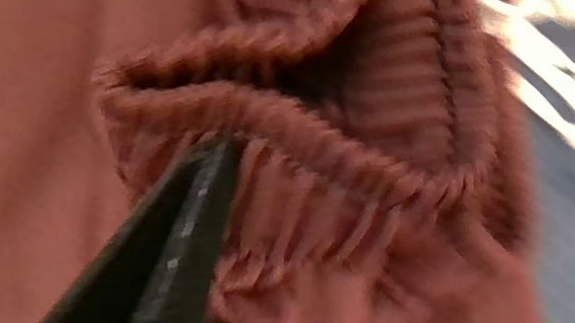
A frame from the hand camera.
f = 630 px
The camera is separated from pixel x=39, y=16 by 17.9cm.
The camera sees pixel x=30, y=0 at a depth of 17.9cm.
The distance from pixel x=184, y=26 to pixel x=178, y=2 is 0.7cm.
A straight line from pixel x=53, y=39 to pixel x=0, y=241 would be 5.6cm long.
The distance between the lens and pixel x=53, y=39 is 17.9cm.
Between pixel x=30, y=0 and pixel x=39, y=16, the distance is 0.5cm.
